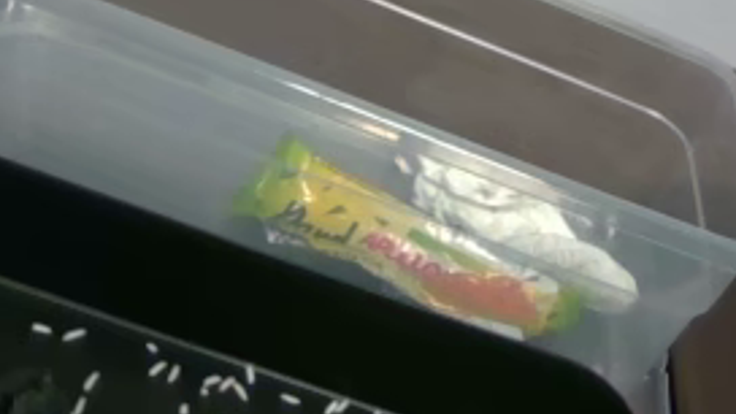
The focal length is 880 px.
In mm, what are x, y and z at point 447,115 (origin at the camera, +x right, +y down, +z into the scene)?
(36, -41, 385)

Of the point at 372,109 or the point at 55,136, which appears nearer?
the point at 372,109

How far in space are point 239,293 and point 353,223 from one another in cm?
4.2

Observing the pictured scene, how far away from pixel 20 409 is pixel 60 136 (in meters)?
0.205

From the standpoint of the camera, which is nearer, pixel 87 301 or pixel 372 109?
pixel 372 109

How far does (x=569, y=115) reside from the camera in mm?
373

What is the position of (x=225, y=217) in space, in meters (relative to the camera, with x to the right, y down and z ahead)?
(-0.044, 0.003, 0.286)

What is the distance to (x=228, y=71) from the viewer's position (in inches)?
9.70

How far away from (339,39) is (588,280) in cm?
16.2

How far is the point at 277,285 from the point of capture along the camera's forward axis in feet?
0.917

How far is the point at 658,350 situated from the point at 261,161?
0.141 metres

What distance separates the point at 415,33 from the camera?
1.200ft

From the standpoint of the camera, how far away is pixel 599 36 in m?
0.348

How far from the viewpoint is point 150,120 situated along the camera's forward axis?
26.9cm

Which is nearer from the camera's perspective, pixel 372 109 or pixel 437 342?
pixel 372 109

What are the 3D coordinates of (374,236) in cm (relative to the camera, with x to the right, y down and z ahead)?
(0.3, 0.9, 27.7)

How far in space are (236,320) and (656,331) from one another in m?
0.133

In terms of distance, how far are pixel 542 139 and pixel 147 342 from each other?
0.608ft

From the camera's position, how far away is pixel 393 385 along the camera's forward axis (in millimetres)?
292

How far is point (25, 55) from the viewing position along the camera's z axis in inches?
10.41

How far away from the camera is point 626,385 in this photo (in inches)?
11.92
